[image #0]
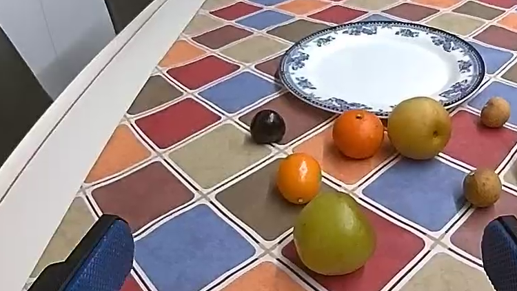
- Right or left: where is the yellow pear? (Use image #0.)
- right
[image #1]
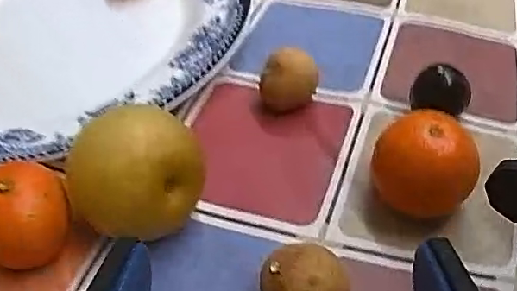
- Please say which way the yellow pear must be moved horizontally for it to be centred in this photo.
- right
